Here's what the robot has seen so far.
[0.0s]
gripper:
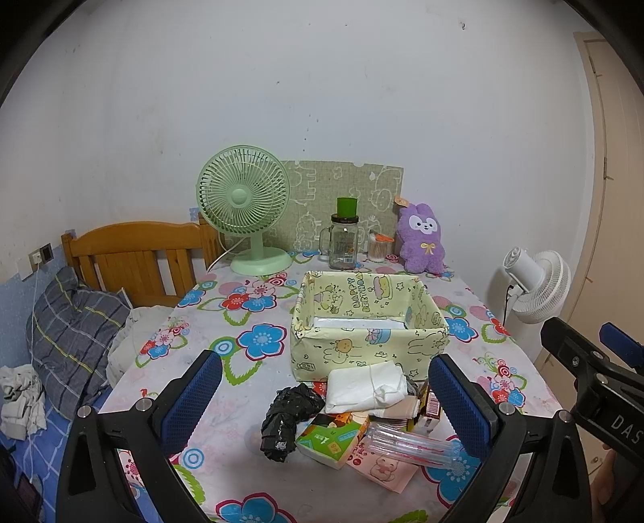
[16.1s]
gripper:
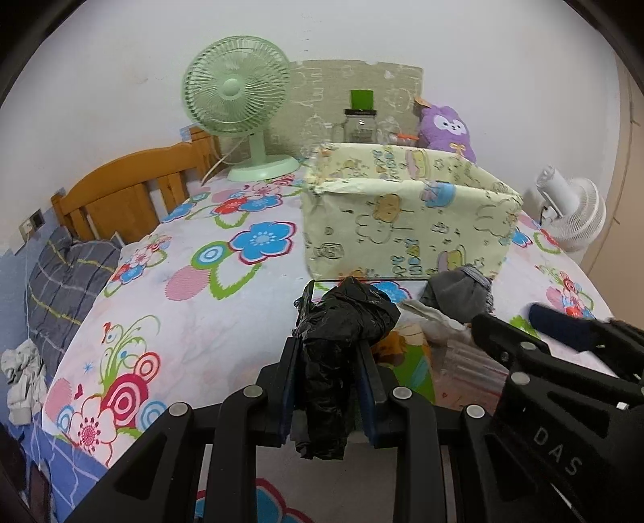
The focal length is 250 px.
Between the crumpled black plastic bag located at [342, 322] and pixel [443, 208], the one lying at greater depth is pixel [443, 208].
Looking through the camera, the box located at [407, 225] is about 181 mm away.
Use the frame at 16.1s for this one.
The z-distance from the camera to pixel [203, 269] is 254 mm.
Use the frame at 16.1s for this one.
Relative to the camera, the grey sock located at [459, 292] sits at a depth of 170 mm.
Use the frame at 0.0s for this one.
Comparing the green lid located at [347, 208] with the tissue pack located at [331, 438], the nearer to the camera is the tissue pack.
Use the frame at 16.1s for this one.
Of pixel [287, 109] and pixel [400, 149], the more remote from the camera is pixel [287, 109].
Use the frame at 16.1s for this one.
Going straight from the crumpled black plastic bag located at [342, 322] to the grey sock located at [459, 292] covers 112 mm.
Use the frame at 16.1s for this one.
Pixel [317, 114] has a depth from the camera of 538 mm.
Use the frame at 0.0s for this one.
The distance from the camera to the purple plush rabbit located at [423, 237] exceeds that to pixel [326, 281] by 227 mm.
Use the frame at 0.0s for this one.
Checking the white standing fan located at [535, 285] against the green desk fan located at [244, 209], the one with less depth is the green desk fan.
